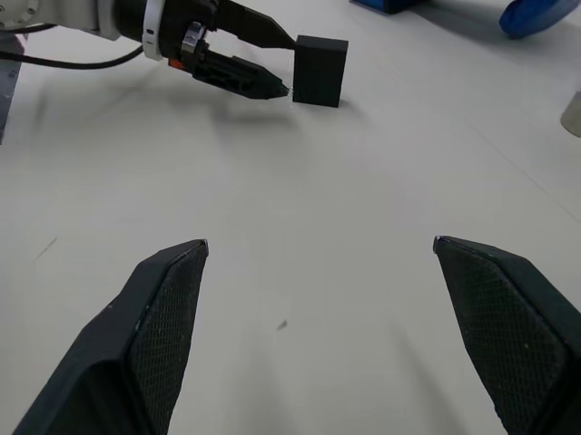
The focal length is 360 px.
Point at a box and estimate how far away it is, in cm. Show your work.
Pixel: (320, 71)
Edge pixels: (314, 104), (322, 38)
Span in the image = √((322 - 314)² + (104 - 38)²) = 66 px
Real span ≈ 5.7 cm
Distance from the camera = focal length · real span / span in the image = 360 · 5.7 / 66 = 31.1 cm
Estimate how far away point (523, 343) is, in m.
0.07
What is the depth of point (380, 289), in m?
0.21
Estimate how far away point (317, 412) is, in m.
0.16
